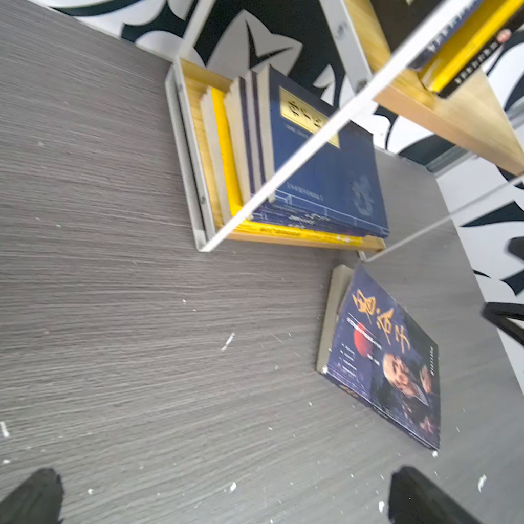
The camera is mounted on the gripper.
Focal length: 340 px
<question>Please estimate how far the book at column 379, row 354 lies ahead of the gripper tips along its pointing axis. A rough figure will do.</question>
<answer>approximately 0.29 metres</answer>
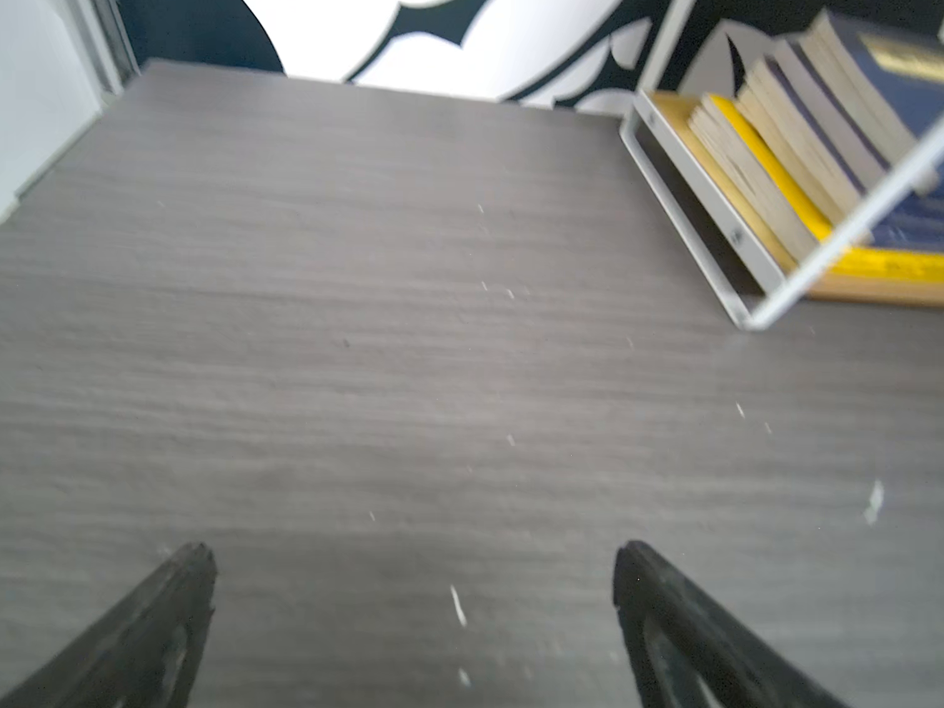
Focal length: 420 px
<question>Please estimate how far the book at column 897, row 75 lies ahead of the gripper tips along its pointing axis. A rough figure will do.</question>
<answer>approximately 0.19 metres</answer>
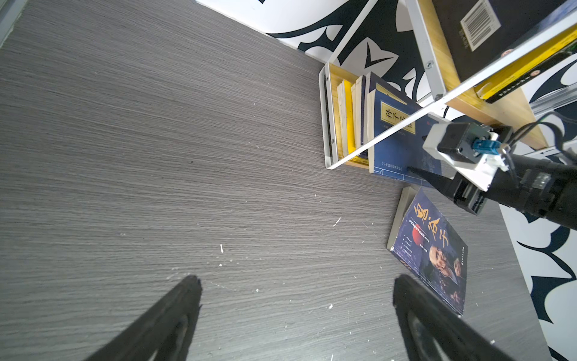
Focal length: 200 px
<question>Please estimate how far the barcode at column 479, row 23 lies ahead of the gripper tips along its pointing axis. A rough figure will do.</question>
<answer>approximately 0.18 metres</answer>
